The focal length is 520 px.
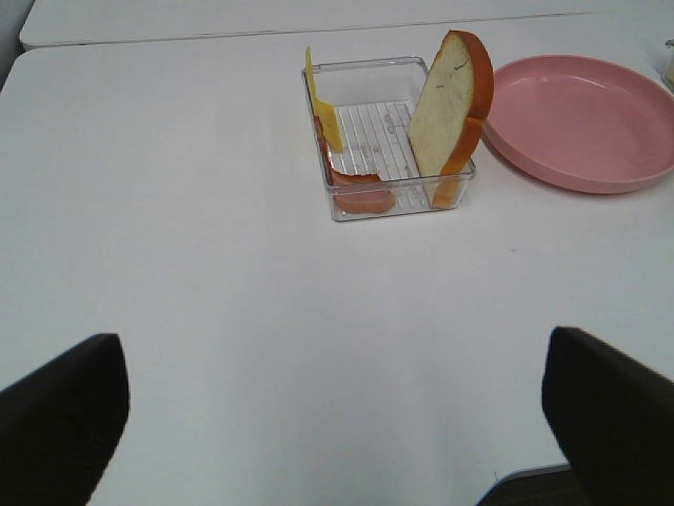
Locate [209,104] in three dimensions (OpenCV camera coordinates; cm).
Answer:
(-14.3, -14.2, 59.1)

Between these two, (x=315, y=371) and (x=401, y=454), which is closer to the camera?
(x=401, y=454)

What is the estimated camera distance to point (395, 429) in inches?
14.11

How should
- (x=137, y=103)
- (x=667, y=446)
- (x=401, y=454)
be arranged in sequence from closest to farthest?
(x=667, y=446)
(x=401, y=454)
(x=137, y=103)

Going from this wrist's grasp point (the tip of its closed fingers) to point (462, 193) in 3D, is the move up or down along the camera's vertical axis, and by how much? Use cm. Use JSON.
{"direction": "up", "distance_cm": 6.5}

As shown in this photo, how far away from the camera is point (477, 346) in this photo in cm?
40.1

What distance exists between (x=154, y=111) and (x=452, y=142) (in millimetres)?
335

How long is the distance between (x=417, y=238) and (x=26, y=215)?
356 mm

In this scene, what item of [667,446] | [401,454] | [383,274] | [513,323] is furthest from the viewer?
[383,274]

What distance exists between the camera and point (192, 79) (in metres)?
0.621

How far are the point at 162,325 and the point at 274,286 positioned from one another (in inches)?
3.62

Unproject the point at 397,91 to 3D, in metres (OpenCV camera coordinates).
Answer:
(0.072, -0.159, 0.597)

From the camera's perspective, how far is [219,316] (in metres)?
0.414

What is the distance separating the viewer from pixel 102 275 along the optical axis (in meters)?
0.438

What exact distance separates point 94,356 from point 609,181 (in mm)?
485

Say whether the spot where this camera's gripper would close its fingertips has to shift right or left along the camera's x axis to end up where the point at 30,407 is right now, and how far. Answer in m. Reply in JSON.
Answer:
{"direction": "left", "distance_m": 0.049}

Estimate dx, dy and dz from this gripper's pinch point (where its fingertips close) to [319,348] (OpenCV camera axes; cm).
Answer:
(-1.2, 5.9, 27.6)

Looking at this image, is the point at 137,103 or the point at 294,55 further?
the point at 294,55

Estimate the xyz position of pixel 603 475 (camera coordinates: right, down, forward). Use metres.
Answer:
(0.051, 0.047, 0.099)

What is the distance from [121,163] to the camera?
1.724 feet

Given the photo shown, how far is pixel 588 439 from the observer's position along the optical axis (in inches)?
4.10

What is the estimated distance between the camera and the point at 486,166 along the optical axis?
533 millimetres

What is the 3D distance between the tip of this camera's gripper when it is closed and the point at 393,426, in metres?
0.263

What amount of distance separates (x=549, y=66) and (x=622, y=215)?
216 mm

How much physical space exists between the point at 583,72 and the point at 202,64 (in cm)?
45.2

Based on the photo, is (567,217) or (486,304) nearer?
(486,304)

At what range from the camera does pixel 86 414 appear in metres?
0.102
